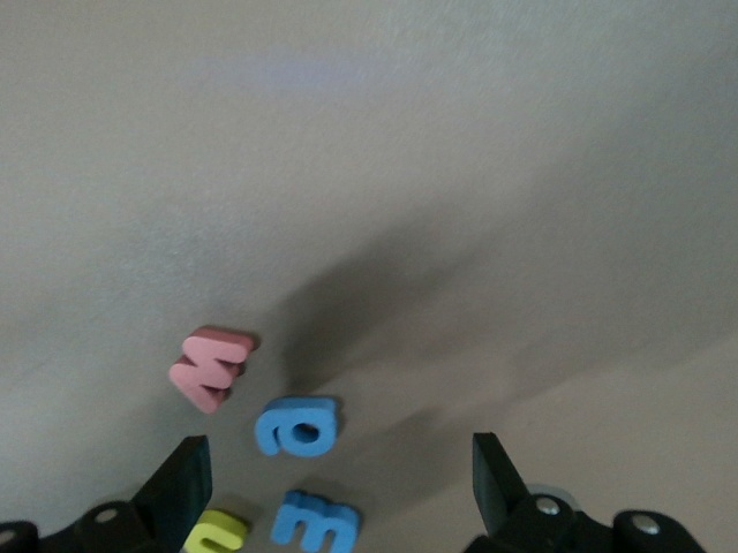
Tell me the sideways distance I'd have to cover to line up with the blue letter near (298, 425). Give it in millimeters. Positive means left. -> +20
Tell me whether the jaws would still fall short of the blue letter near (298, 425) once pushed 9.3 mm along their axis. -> Yes
